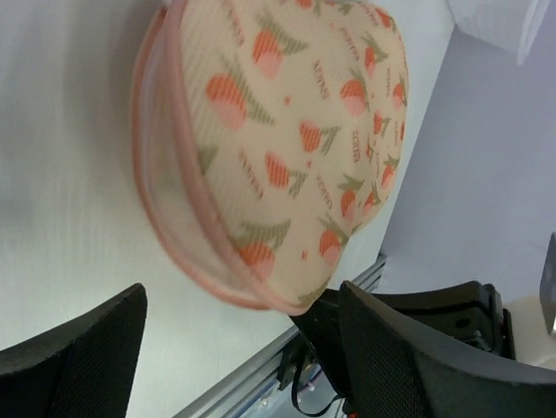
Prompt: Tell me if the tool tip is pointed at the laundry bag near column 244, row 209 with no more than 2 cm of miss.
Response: yes

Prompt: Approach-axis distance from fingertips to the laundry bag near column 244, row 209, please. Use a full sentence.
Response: Looking down the gripper's axis, the fingertips are behind the laundry bag near column 244, row 209 by 3.3 cm.

